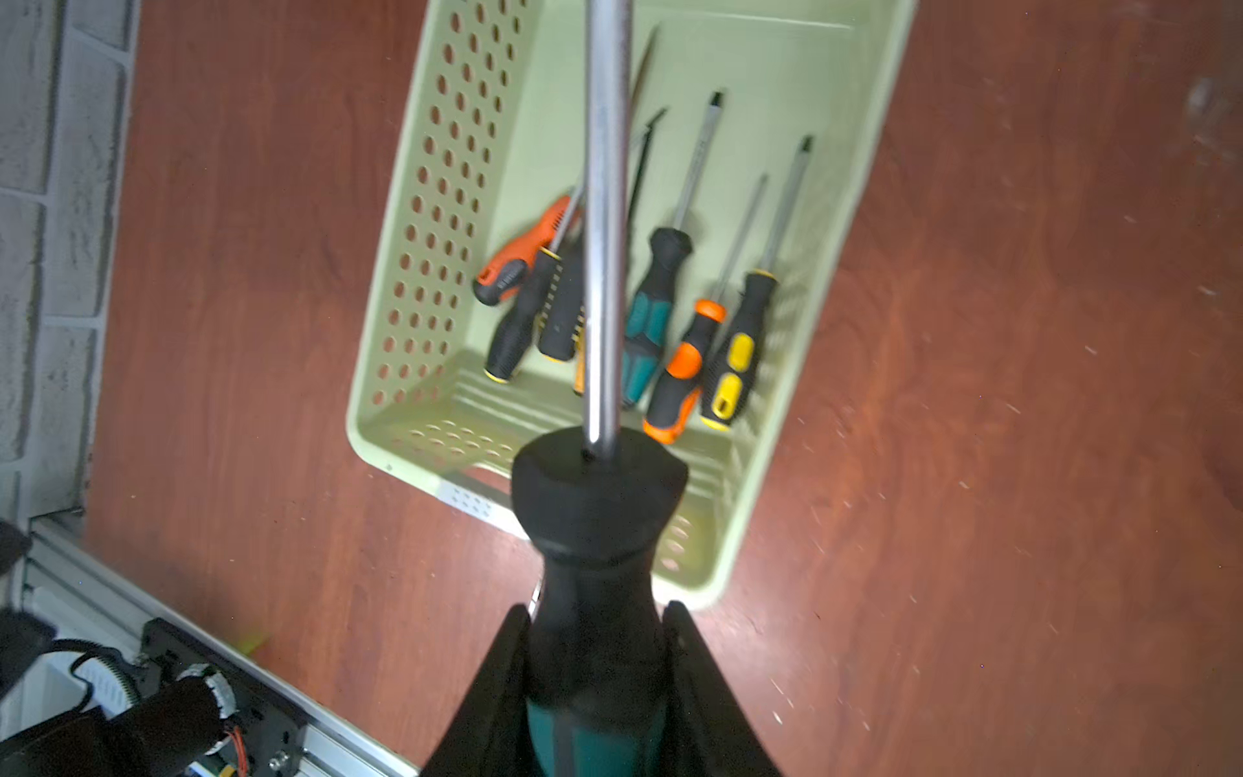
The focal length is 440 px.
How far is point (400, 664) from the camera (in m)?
0.34
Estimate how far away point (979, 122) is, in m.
0.22
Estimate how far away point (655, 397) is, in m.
0.25
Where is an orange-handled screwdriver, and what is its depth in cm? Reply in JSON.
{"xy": [498, 281], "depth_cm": 27.8}
